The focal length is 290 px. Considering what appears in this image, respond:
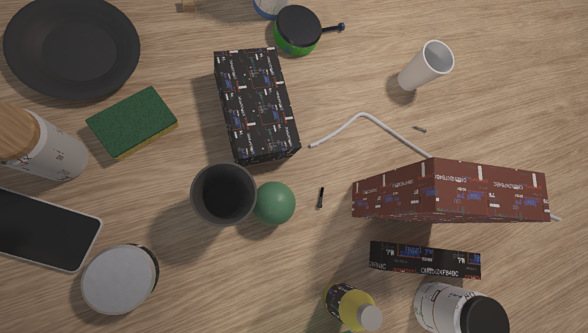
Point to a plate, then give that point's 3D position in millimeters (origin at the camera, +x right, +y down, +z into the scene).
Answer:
(71, 48), at (-333, -177, 432)

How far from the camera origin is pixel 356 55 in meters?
0.570

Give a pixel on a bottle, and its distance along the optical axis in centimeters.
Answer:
[351,306], 38.0 centimeters

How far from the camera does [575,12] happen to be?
0.787 m

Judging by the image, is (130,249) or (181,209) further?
(181,209)

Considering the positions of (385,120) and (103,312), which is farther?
(385,120)

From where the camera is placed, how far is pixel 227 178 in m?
0.424

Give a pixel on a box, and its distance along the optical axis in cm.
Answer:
(424,260), 47.6 cm

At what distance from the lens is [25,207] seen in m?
0.376

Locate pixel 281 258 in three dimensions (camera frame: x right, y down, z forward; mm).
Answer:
(-20, 145, 455)

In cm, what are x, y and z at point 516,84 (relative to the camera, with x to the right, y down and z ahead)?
(51.7, -19.0, 67.1)

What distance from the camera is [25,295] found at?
36.4cm

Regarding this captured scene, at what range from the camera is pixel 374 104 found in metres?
0.558

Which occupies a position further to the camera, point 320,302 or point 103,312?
point 320,302

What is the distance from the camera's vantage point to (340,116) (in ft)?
1.748

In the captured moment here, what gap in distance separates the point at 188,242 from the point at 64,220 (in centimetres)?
16.0

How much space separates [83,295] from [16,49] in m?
0.350

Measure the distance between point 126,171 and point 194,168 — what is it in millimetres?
94

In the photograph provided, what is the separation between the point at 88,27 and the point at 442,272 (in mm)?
687

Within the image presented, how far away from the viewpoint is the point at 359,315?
363mm
